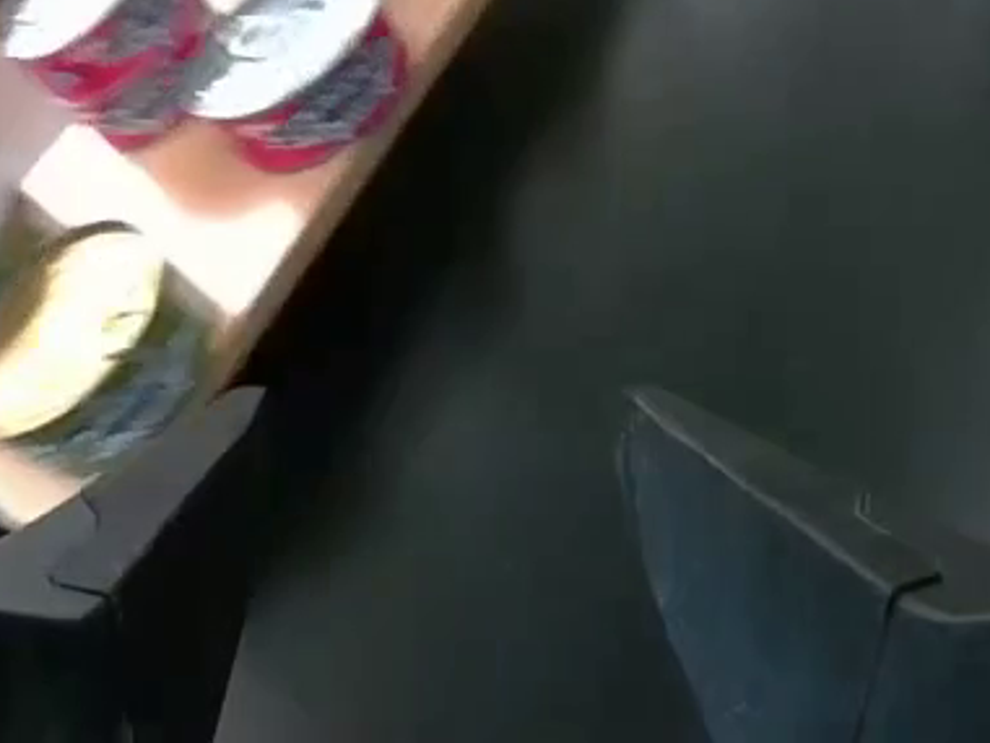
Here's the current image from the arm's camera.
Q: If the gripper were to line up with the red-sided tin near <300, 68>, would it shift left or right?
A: Left.
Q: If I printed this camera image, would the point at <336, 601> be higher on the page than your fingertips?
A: No.
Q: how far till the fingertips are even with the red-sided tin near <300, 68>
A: 8.4in.
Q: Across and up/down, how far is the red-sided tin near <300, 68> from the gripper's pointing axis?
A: 1.5in left, then 1.0in up.
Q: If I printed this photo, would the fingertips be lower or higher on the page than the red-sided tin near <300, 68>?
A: Lower.
